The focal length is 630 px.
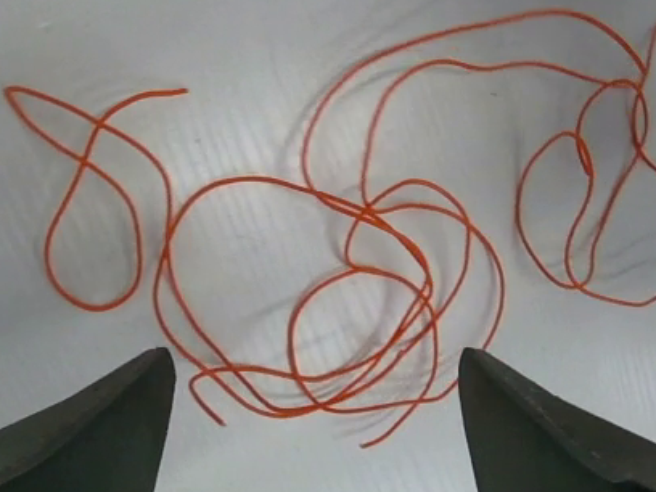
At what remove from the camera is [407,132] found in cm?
26.2

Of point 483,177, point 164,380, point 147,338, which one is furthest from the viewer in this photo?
point 483,177

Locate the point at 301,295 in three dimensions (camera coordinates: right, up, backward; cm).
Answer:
(-1.3, -2.0, -25.2)

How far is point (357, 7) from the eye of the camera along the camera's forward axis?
250mm

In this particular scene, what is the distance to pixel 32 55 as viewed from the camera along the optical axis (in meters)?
0.212

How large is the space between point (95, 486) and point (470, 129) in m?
0.217

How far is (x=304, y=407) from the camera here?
25.8 cm

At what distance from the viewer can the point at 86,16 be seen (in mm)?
216

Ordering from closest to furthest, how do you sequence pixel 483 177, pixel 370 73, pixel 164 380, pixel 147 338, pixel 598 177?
pixel 164 380, pixel 147 338, pixel 370 73, pixel 483 177, pixel 598 177

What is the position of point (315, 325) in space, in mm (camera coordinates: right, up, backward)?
(-7, -33, -256)

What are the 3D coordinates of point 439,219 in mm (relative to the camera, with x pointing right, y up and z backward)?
(45, 11, -271)

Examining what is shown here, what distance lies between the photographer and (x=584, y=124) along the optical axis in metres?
0.291

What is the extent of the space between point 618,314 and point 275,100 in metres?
0.196

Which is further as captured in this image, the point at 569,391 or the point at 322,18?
the point at 569,391

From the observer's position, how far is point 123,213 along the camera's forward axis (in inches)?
8.92

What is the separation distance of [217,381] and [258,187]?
77 millimetres

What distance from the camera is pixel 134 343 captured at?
9.13 inches

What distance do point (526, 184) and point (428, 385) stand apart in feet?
0.325

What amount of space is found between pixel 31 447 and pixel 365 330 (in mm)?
186

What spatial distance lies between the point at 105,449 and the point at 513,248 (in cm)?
22.0

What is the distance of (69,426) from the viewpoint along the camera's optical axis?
0.094m

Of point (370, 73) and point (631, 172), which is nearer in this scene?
point (370, 73)

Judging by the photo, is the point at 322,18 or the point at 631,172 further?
the point at 631,172
